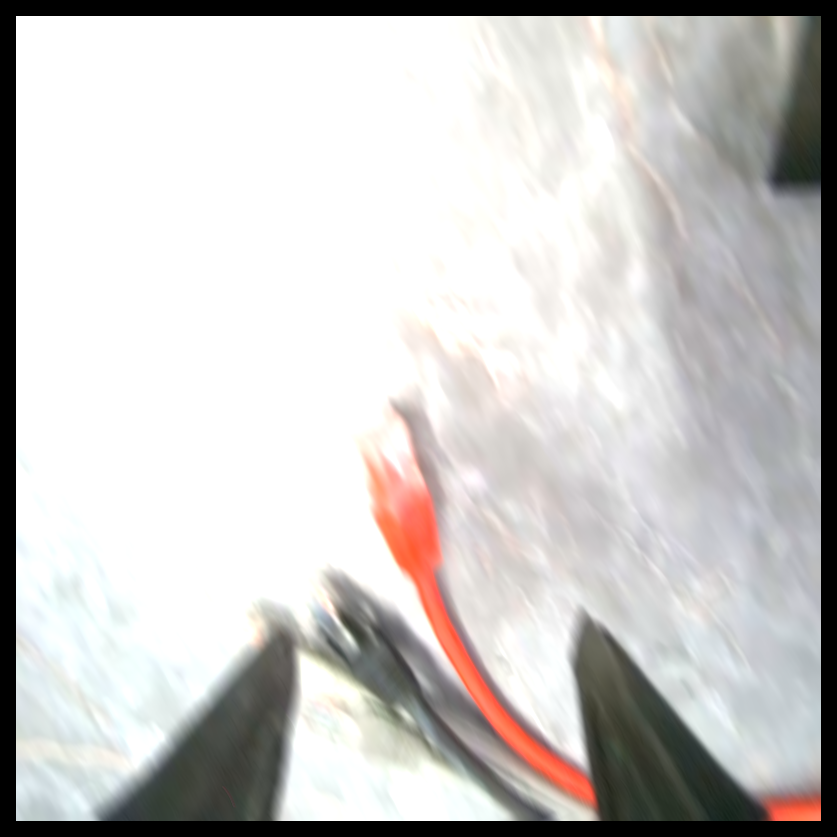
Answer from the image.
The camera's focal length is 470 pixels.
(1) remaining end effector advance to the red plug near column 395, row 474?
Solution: Approximately 3.7 cm
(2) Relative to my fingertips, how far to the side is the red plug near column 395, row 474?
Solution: Left 0.9 cm
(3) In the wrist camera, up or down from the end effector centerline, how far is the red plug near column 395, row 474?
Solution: Up 1.3 cm
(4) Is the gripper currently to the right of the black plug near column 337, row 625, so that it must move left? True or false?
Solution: True
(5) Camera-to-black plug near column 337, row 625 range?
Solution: Approximately 13.8 cm
